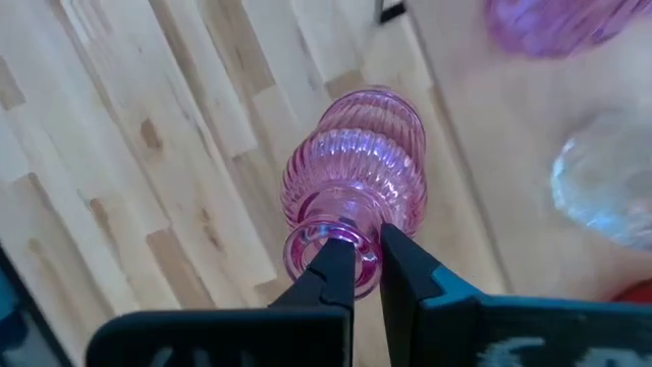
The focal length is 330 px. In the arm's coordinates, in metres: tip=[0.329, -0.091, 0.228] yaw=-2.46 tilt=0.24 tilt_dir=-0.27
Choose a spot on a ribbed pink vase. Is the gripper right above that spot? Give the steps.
Ribbed pink vase: pixel (359, 184)
Going straight down, the gripper lands at: (376, 165)
Offset right in the image ≈ -0.003 m
Offset up in the image ≈ 0.017 m, after correcting for the viewing angle (in raw pixels, the point is below the landing spot)
Image right, in the arm's axes = (cos(yaw), sin(yaw)) = (cos(-2.46), sin(-2.46)) = (-0.777, -0.630)
Image up, in the arm's axes = (-sin(yaw), cos(yaw)) = (0.630, -0.777)
Move = offset right × image right + offset up × image up = -0.003 × (-0.777, -0.630) + 0.017 × (0.630, -0.777) = (0.013, -0.011) m
Goal = tip + move = (0.329, -0.091) + (0.013, -0.011) = (0.342, -0.102) m
Distance to move = √(0.013² + (-0.011)²) = 0.017 m
Lined up (within 0.02 m)? 0.017 < 0.02, so yes
